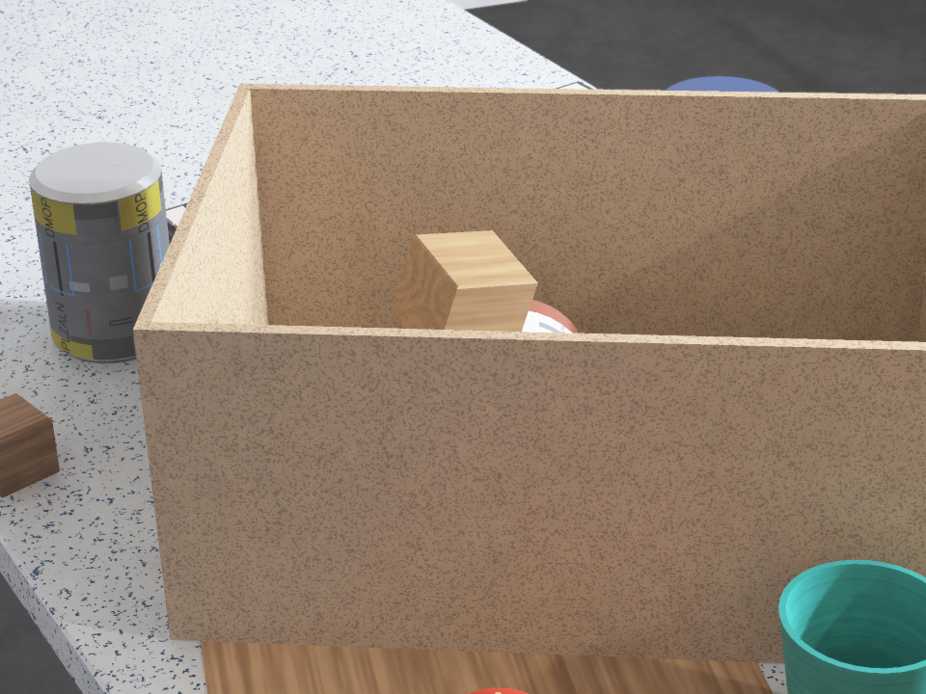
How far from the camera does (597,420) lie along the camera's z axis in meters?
0.852

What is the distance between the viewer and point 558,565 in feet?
2.931

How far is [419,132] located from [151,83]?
485 millimetres

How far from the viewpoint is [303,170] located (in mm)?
1085

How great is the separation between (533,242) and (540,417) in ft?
0.849

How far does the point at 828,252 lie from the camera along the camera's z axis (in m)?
1.085

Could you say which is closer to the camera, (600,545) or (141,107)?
(600,545)

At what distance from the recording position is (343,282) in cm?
111.9

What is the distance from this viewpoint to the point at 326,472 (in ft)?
2.878

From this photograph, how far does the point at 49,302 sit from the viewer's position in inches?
45.01

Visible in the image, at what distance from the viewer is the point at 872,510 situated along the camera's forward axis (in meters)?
0.864

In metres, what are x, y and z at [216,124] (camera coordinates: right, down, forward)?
(-0.178, -0.160, 1.430)

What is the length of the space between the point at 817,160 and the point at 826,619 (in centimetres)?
29.6

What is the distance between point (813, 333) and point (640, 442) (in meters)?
0.288

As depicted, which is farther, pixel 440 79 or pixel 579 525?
pixel 440 79

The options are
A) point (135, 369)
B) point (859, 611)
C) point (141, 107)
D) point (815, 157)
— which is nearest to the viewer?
point (859, 611)

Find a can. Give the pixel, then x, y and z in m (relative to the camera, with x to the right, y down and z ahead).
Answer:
(98, 244), at (-0.203, -0.057, 1.104)

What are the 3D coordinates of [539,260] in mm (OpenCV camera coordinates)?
(43, -48, 1102)
